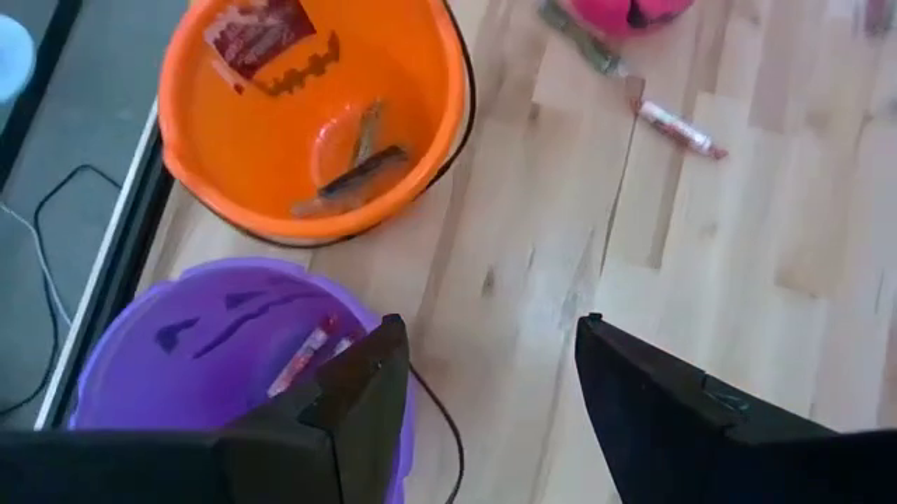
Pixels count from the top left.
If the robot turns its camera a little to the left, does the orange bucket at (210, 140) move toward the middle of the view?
yes
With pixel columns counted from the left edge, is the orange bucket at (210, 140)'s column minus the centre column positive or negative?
negative
